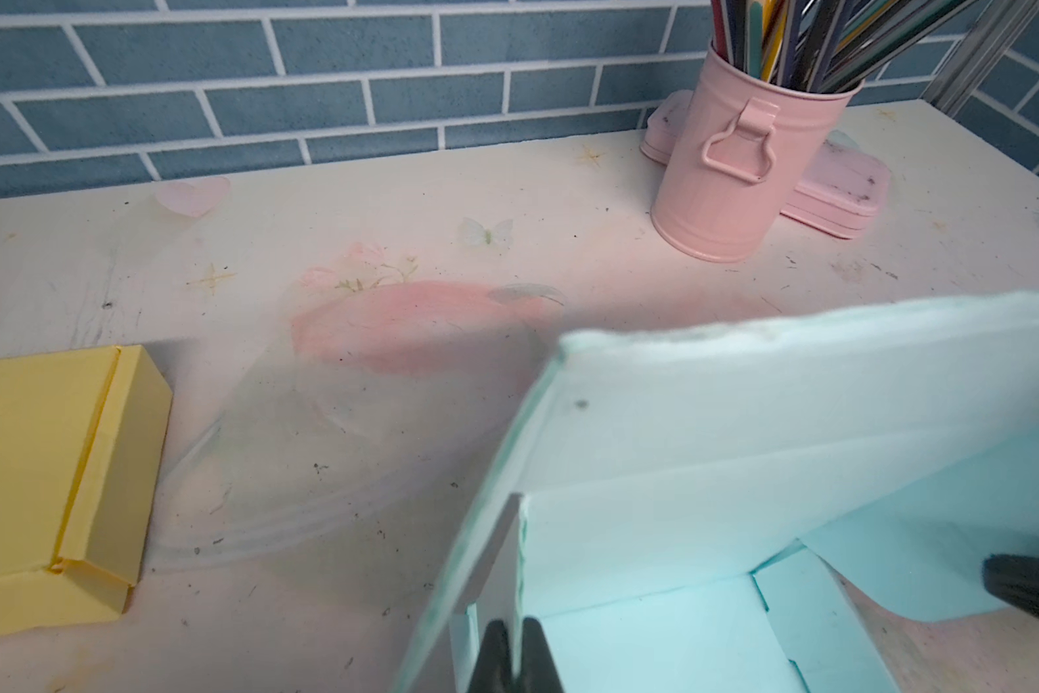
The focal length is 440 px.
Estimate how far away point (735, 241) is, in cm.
33.8
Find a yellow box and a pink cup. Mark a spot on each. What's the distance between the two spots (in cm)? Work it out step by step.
Yellow box: at (30, 439), depth ≈ 19.0 cm
Pink cup: at (757, 127), depth ≈ 27.0 cm
Difference across the image ≈ 39.5 cm
Depth difference = 27.0 - 19.0 = 8.0 cm
Total distance = sqrt(difference across the image^2 + depth difference^2) = sqrt(39.5^2 + 8.0^2) = 40.3 cm
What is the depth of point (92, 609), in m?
0.18
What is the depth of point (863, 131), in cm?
49.1
